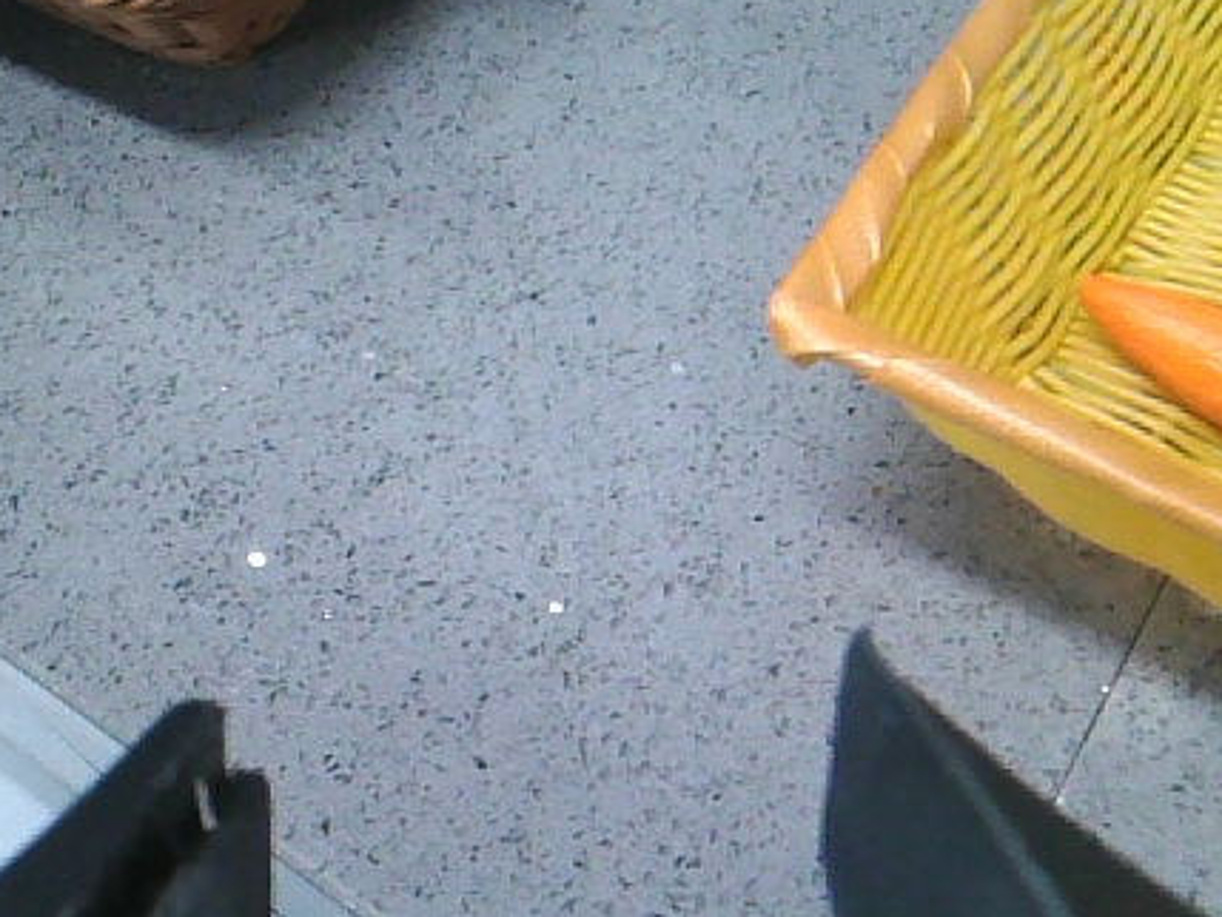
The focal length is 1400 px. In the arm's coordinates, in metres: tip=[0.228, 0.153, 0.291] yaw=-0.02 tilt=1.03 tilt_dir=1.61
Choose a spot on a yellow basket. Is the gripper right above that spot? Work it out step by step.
Yellow basket: pixel (949, 328)
Where the gripper would land: below the image
Gap right in the image ≈ 0.076 m
Gap up in the image ≈ 0.147 m
Image right, in the arm's axes = (cos(yaw), sin(yaw)) = (cos(-0.02), sin(-0.02)) = (1.000, -0.020)
Image up, in the arm's axes = (-sin(yaw), cos(yaw)) = (0.020, 1.000)
Move = gap right × image right + gap up × image up = 0.076 × (1.000, -0.020) + 0.147 × (0.020, 1.000) = (0.079, 0.145) m
Target = tip + move = (0.228, 0.153) + (0.079, 0.145) = (0.307, 0.298) m
Length of the move = √(0.079² + 0.145²) = 0.165 m
Lined up (within 0.02 m)? 0.165 ≥ 0.02, so no
